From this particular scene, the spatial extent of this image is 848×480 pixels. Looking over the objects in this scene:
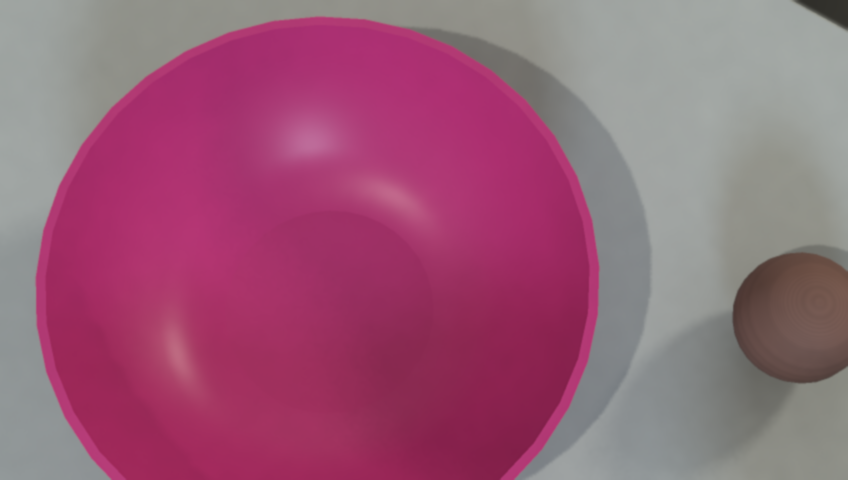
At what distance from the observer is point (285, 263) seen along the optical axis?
431 millimetres

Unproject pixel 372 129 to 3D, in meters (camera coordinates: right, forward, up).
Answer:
(-0.018, 0.430, 0.038)

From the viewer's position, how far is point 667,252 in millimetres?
437

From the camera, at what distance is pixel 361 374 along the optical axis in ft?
1.38

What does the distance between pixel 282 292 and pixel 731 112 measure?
0.17 meters

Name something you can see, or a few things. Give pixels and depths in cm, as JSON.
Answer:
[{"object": "ball", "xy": [794, 317], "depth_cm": 38.8}]

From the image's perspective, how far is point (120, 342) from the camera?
0.40 meters

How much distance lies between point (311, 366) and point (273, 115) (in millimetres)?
87

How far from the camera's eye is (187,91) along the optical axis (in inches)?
16.07

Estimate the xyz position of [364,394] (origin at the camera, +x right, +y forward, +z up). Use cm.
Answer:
(-2.0, 41.8, -5.2)

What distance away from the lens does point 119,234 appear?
40.9cm

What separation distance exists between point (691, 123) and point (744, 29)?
0.142ft

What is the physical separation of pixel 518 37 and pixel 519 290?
0.341ft

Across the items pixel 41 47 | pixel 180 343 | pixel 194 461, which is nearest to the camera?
pixel 194 461

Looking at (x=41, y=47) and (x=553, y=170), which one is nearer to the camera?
(x=553, y=170)

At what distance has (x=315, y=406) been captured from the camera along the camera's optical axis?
41.7cm

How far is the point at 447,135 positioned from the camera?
1.383ft

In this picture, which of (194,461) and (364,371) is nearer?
(194,461)
